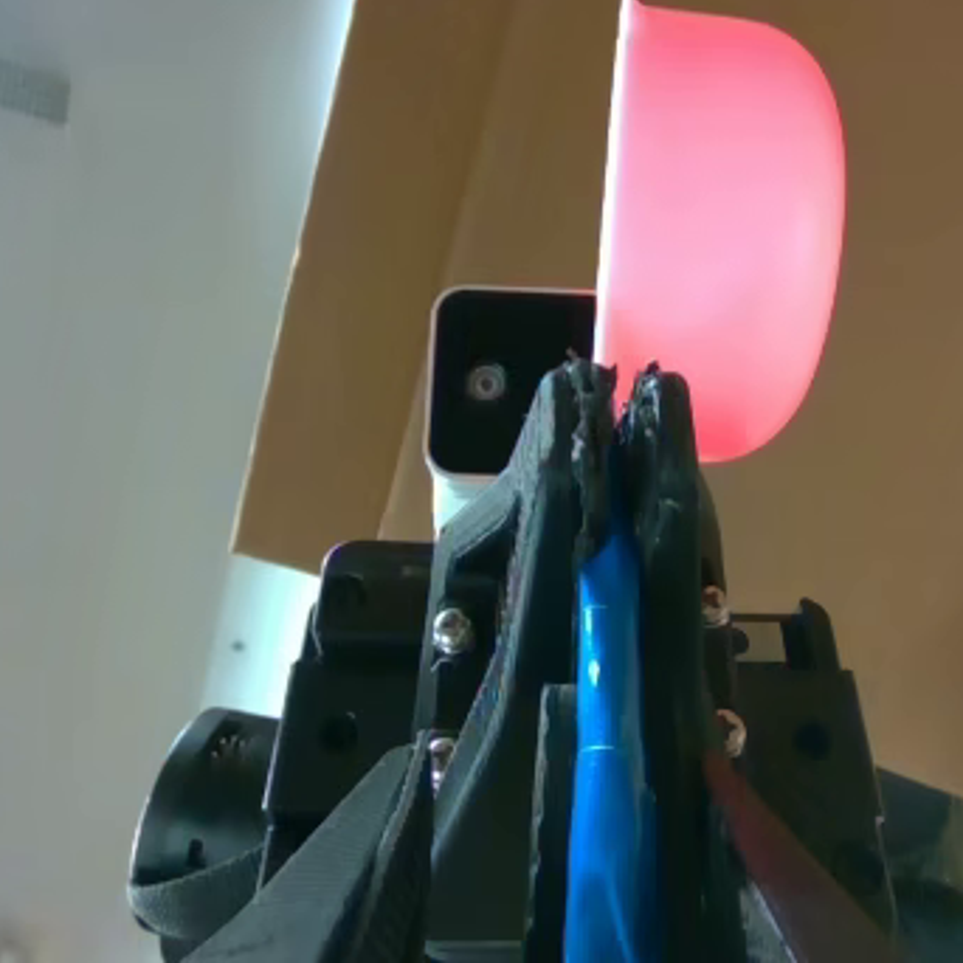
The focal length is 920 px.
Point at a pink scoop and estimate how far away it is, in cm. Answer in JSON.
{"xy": [725, 178], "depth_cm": 12.8}
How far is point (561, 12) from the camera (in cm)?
78.3
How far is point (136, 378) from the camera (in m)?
2.140
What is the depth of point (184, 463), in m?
2.178
